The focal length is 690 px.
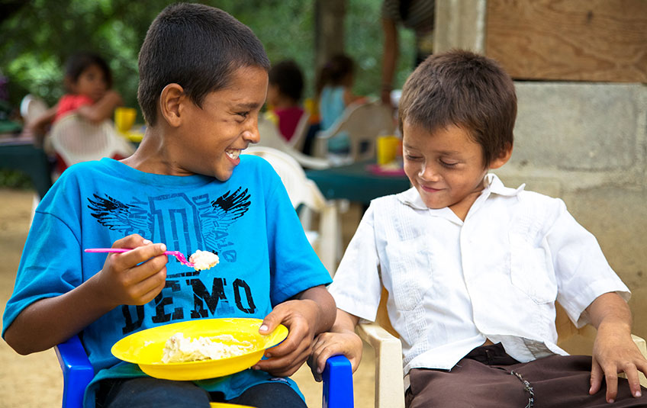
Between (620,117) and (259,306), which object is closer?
(259,306)

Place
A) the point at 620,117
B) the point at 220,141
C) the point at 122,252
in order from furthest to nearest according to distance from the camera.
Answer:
the point at 620,117
the point at 220,141
the point at 122,252

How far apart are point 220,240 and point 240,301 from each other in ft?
0.51

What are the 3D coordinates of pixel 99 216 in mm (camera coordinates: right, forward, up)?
(-509, 1563, -29)

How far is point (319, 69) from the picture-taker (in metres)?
9.32

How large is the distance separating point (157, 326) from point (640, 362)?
113 centimetres

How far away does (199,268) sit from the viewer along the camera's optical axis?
1449mm

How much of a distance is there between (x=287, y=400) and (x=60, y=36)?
10.4m

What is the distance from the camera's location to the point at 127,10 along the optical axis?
10586 millimetres

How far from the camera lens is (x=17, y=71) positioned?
1141 centimetres

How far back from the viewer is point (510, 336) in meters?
1.78

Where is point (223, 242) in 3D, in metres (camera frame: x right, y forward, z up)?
(-0.24, 1.65, -0.09)

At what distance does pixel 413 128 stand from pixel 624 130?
1090 millimetres

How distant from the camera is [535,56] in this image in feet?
8.73

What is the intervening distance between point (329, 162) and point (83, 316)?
420 cm

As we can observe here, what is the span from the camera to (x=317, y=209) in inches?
143

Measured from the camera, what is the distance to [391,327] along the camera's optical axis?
6.63ft

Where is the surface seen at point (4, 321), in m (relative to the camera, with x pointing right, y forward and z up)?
(-0.69, 1.50, -0.26)

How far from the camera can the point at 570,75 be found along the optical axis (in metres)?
2.66

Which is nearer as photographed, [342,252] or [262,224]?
[262,224]

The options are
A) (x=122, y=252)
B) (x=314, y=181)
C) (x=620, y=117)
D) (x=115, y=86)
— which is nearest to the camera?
(x=122, y=252)

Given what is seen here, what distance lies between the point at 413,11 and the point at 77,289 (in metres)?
5.32

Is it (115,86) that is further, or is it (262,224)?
(115,86)
